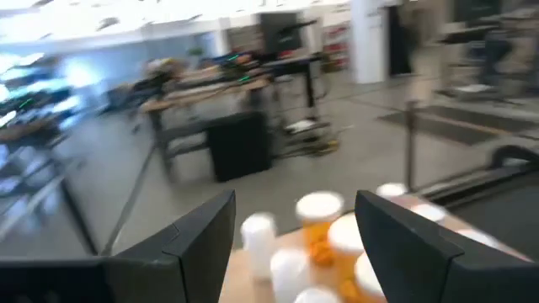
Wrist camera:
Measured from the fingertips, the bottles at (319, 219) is 16 cm away.
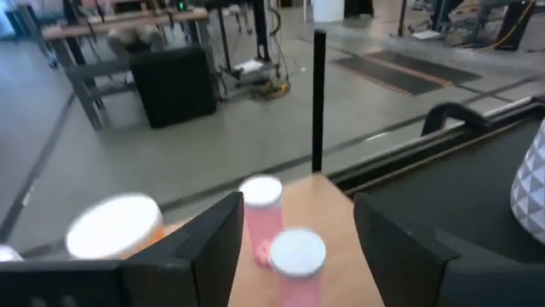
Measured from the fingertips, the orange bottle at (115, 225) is 10 cm away.
